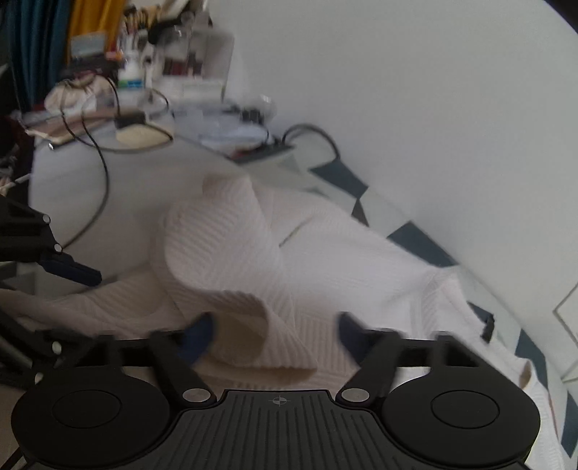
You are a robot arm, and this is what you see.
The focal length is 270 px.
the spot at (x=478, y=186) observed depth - 300mm.
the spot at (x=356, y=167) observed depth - 454mm.
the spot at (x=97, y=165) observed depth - 383mm.
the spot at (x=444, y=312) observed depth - 238mm.
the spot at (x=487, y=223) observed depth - 306mm.
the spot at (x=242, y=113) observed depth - 591mm.
